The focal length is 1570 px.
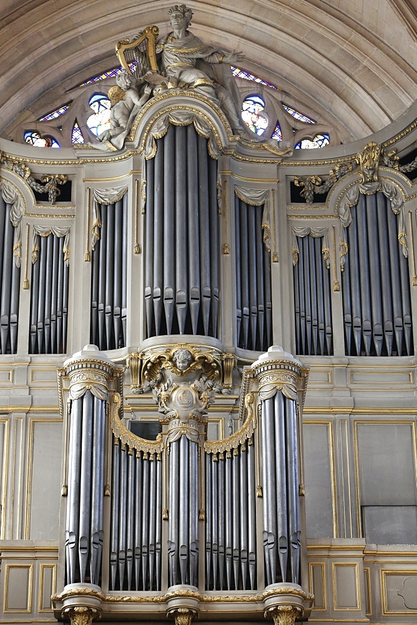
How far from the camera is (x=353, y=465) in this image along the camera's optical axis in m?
20.3

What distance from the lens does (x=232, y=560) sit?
16.8 m

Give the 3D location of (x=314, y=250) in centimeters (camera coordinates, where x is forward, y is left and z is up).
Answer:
(2169, -147, 86)

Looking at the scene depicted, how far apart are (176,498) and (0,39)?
9.42m

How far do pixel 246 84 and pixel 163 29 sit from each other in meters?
1.57

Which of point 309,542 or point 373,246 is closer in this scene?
point 309,542

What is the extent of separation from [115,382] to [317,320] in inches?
171

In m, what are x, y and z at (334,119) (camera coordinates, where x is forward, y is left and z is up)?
(24.45, -1.96, 3.00)

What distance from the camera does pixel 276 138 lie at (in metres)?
24.4

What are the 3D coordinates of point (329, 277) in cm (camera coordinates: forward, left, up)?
(2148, -165, 48)

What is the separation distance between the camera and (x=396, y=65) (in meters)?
23.3

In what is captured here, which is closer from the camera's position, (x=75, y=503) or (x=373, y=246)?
(x=75, y=503)

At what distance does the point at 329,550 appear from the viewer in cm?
1714

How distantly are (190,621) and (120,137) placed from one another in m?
7.87

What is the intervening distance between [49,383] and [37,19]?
6.28 meters

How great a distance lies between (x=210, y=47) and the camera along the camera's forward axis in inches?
874

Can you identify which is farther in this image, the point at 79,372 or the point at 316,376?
the point at 316,376

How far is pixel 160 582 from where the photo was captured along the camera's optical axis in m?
16.6

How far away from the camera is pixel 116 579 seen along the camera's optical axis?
54.6 feet

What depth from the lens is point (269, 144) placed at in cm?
2216

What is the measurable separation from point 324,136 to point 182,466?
29.0 ft
